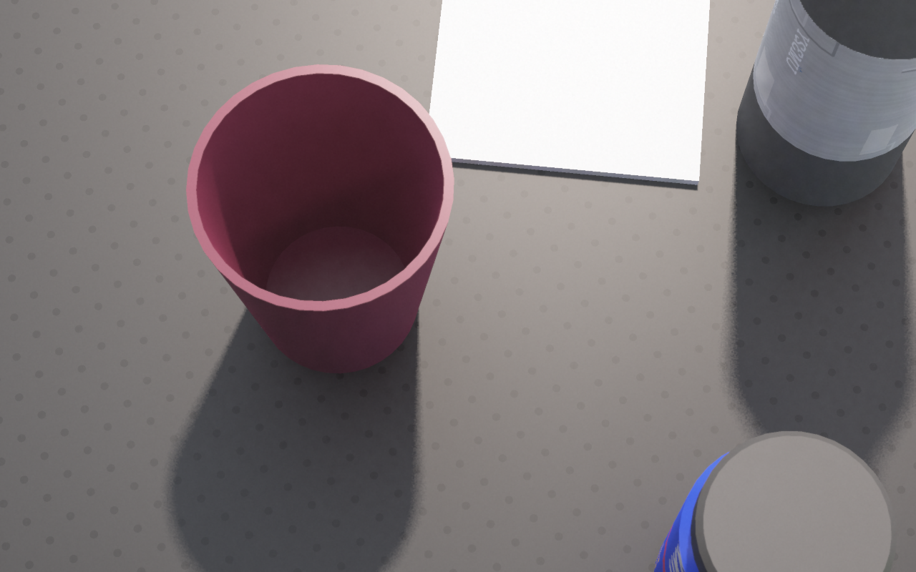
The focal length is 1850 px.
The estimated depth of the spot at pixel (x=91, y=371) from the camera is 64 centimetres.
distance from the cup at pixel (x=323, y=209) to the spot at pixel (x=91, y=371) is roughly 10 centimetres
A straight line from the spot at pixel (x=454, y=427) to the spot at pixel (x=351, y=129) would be 11 centimetres long.
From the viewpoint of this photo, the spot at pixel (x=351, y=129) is 60 centimetres away.
